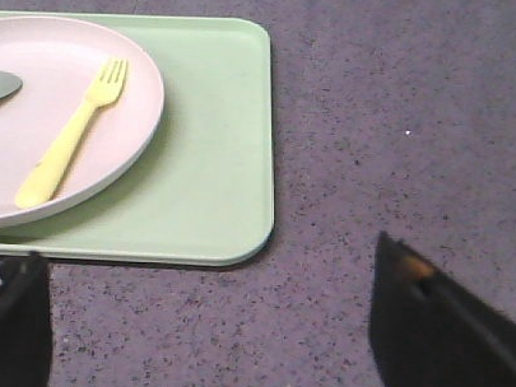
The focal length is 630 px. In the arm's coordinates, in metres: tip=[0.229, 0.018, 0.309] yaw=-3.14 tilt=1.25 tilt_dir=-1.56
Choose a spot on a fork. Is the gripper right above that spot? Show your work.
Fork: pixel (43, 178)
Where the gripper would land: below the picture
Gap right in the picture ≈ -0.115 m
Gap up in the picture ≈ 0.233 m
Picture right, in the arm's axes = (cos(yaw), sin(yaw)) = (cos(-3.14), sin(-3.14)) = (-1.000, -0.002)
Picture up, in the arm's axes = (-sin(yaw), cos(yaw)) = (0.002, -1.000)
Move = gap right × picture right + gap up × picture up = -0.115 × (-1.000, -0.002) + 0.233 × (0.002, -1.000) = (0.115, -0.233) m
Goal = tip + move = (0.229, 0.018) + (0.115, -0.233) = (0.344, -0.215) m
Distance to move = √(0.115² + (-0.233)²) = 0.260 m
Lined up (within 0.02 m)? 0.260 ≥ 0.02, so no
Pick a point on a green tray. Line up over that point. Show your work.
Green tray: pixel (191, 204)
Where the gripper would land: below the picture
Gap right in the picture ≈ -0.016 m
Gap up in the picture ≈ 0.210 m
Picture right, in the arm's axes = (cos(yaw), sin(yaw)) = (cos(-3.14), sin(-3.14)) = (-1.000, -0.002)
Picture up, in the arm's axes = (-sin(yaw), cos(yaw)) = (0.002, -1.000)
Move = gap right × picture right + gap up × picture up = -0.016 × (-1.000, -0.002) + 0.210 × (0.002, -1.000) = (0.016, -0.210) m
Goal = tip + move = (0.229, 0.018) + (0.016, -0.210) = (0.245, -0.192) m
Distance to move = √(0.016² + (-0.210)²) = 0.211 m
Lined up before moving (within 0.02 m)? 0.211 ≥ 0.02, so no
